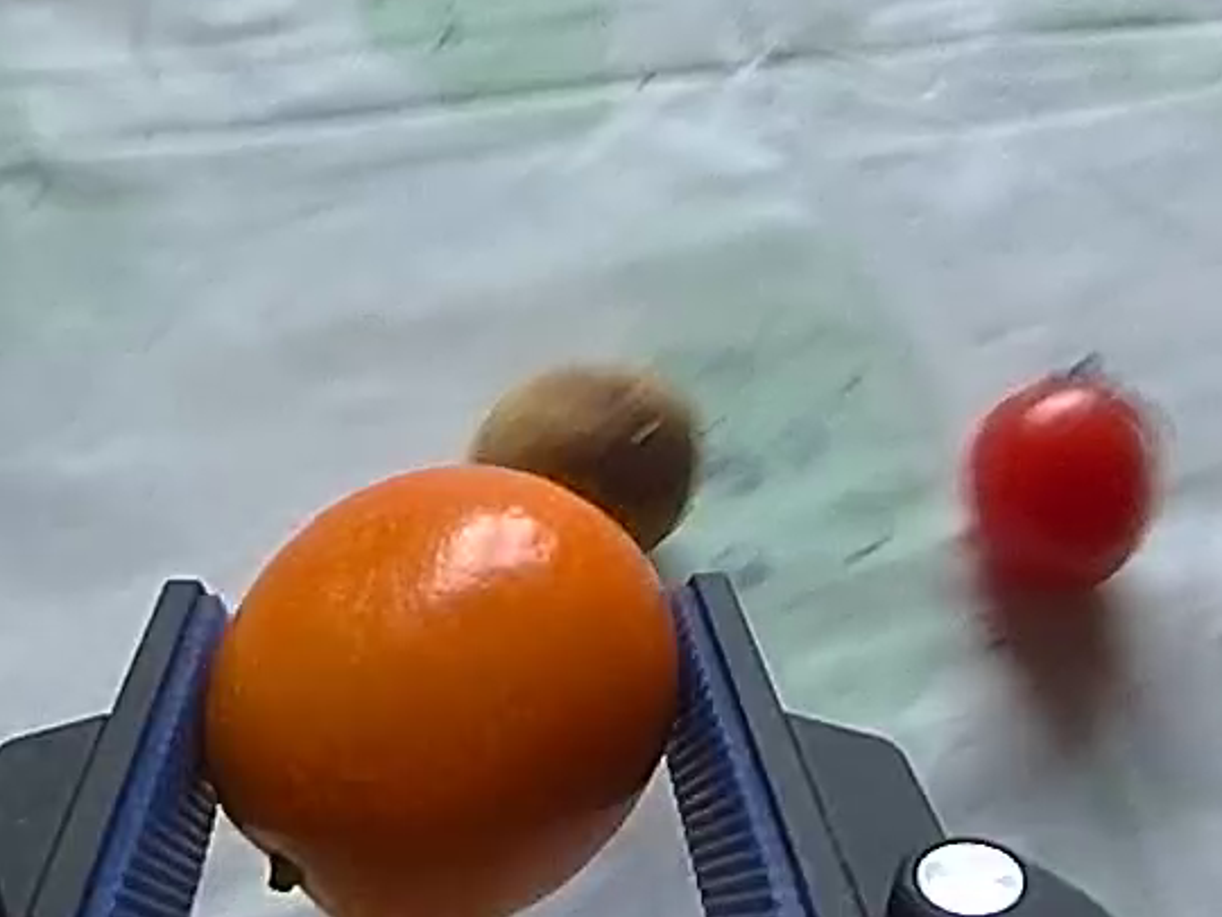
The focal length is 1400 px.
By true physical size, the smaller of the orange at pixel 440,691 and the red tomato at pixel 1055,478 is the red tomato.
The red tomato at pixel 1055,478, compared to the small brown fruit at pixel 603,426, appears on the right side in the image.
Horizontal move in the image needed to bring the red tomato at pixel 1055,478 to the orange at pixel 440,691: left.
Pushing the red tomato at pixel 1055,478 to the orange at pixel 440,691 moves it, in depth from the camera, closer
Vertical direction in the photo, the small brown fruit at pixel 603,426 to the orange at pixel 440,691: down.
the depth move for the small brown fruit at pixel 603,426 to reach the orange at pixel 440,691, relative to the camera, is closer
